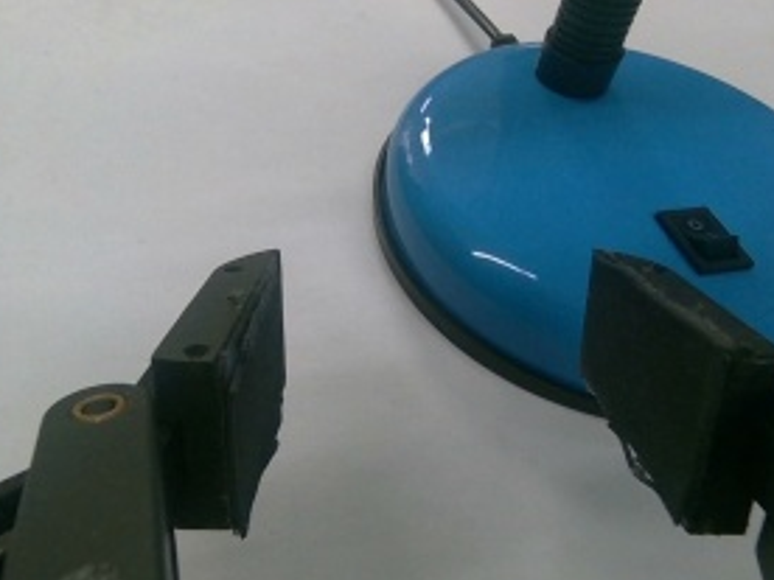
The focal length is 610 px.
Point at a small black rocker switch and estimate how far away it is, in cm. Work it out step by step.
Position in the image: (702, 236)
Endpoints: (679, 210), (730, 269)
Apparent span = √((730 − 679)² + (269 − 210)²) = 78 px
True span ≈ 2.0 cm
Depth = focal length × true span ÷ apparent span = 610 × 2.0 ÷ 78 = 15.6 cm
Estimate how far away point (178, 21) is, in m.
0.247
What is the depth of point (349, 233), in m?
0.178
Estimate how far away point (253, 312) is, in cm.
8.4
